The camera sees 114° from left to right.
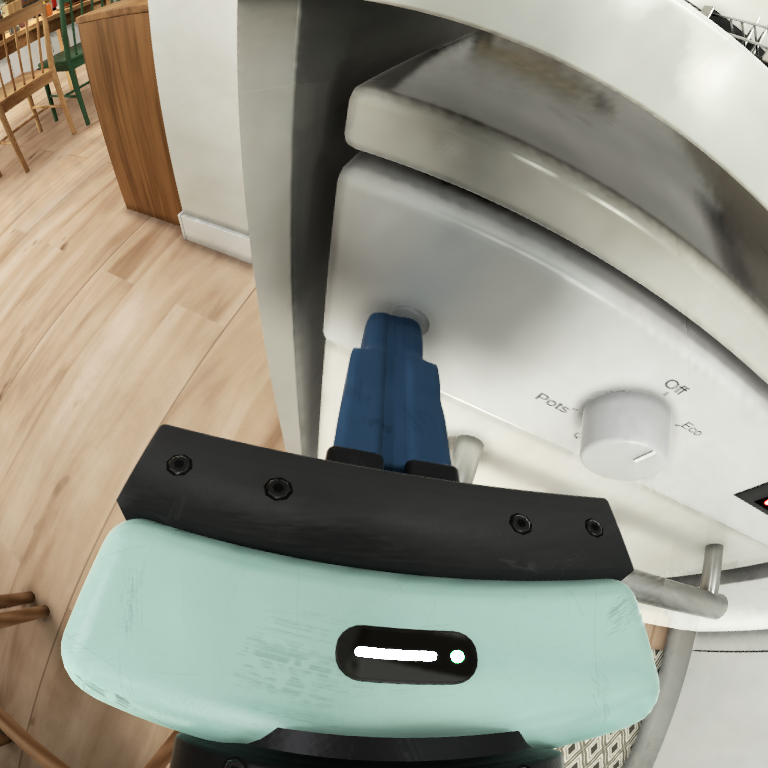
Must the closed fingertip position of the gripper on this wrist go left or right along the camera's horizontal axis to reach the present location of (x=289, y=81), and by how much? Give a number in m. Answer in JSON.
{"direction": "left", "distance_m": 0.024}

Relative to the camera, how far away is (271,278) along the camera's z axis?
0.460 feet

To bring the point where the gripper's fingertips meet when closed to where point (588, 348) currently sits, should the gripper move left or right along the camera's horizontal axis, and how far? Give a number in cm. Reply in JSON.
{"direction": "right", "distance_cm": 6.9}

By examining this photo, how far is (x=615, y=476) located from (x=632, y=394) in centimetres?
3.9

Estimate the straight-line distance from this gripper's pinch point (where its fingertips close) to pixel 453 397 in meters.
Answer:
0.056

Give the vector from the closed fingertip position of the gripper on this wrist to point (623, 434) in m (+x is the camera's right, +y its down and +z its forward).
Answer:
(0.084, 0.033, -0.033)

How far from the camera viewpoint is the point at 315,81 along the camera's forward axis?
0.078 metres

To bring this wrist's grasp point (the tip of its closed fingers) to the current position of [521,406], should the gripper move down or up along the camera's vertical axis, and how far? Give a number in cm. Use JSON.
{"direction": "down", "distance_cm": 2.5}

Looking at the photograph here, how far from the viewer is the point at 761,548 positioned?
0.191m

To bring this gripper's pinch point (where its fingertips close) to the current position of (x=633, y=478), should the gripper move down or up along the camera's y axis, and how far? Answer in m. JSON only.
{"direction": "down", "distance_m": 0.055}

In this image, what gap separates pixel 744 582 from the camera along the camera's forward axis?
0.233 meters

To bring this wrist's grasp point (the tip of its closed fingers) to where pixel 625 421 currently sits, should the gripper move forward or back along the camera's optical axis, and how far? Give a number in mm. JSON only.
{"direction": "back", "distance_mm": 31}

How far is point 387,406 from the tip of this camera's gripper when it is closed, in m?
0.057

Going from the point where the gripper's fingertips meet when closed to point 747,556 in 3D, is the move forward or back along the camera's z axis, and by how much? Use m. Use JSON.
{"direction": "forward", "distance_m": 0.060}

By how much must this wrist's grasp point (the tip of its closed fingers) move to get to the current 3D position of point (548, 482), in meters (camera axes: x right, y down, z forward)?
(0.106, 0.079, 0.079)

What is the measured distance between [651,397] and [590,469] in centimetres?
4.0

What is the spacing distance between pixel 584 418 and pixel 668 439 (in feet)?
0.119

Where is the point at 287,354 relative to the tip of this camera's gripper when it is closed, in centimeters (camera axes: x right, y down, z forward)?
(-4.9, 0.0, 3.5)

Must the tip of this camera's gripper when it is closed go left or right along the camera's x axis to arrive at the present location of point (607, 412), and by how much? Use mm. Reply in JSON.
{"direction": "right", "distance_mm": 82}

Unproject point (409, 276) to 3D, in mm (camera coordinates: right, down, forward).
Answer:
(9, -37, 129)
